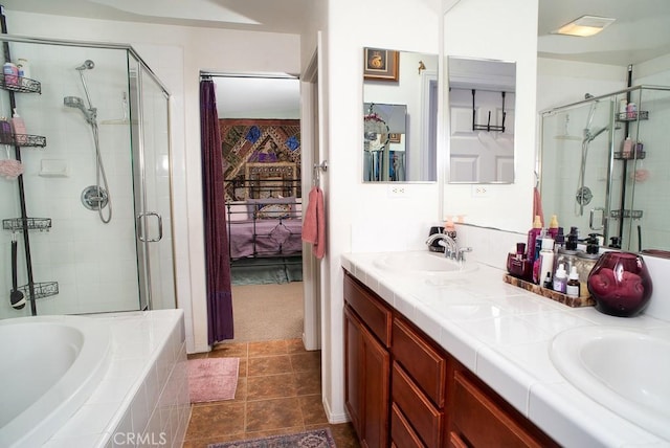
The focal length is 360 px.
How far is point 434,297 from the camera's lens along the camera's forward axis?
3.68 ft

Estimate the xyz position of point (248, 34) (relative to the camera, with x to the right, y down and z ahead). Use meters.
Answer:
(-0.65, -1.44, 2.74)

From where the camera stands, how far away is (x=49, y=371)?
1.49 metres

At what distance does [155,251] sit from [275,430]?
139 centimetres

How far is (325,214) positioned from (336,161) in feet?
1.01

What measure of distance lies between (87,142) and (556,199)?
2.63 m

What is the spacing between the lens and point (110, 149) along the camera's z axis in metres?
2.30

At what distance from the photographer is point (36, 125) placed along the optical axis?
7.43 ft

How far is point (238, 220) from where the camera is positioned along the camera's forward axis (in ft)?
20.1

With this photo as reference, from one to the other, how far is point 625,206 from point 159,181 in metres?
2.54

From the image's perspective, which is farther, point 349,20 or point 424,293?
point 349,20

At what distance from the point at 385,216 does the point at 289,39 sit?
174 centimetres

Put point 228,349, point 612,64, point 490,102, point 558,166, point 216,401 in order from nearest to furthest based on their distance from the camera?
point 612,64, point 558,166, point 490,102, point 216,401, point 228,349

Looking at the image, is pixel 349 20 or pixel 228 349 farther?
pixel 228 349

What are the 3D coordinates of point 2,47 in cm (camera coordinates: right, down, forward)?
(-192, -102, 210)

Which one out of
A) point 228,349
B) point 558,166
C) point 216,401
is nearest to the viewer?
point 558,166

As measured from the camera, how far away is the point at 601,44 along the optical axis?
1114 mm

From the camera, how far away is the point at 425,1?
1.96 m

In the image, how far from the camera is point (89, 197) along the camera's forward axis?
235cm

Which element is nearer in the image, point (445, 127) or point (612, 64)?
point (612, 64)

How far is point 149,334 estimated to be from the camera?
1551mm

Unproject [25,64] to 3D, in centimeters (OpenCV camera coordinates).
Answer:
(-186, -96, 218)

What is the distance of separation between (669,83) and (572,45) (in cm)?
37
